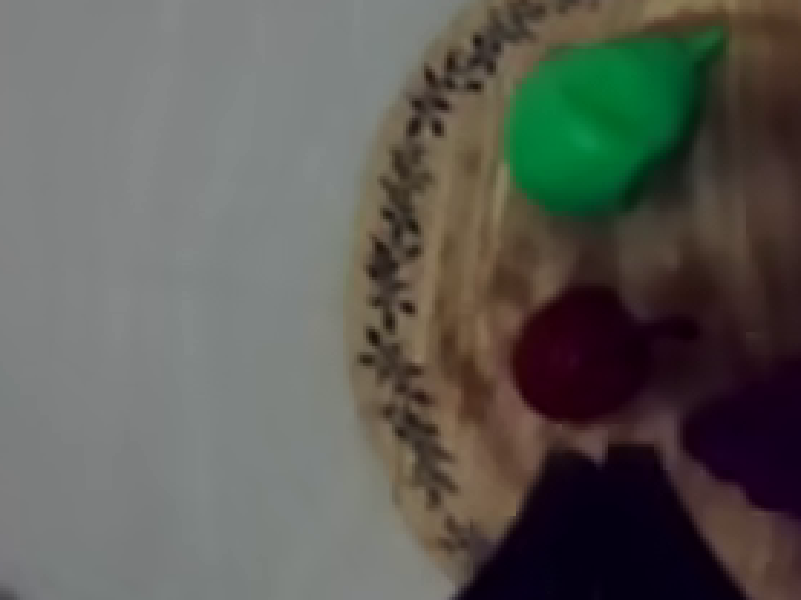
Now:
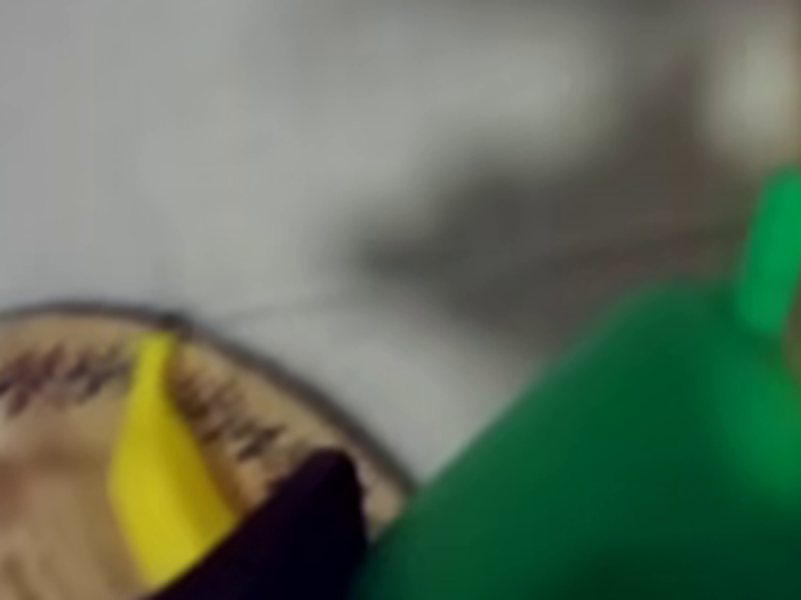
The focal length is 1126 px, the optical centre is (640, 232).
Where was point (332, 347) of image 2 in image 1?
out of view
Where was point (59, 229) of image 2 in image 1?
out of view
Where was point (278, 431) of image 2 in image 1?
out of view
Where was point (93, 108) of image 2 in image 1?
out of view
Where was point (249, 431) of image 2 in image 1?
out of view
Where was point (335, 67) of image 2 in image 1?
out of view
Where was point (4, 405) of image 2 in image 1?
out of view
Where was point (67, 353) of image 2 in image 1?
out of view
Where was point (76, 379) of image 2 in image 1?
out of view
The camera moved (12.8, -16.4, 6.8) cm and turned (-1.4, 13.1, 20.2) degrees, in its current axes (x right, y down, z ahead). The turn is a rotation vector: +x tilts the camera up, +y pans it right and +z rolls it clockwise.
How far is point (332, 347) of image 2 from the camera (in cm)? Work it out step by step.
In image 1: out of view, so can't triangulate
Estimated depth ≈ 34.4 cm
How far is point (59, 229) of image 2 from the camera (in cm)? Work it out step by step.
In image 1: out of view, so can't triangulate
Estimated depth ≈ 34.9 cm
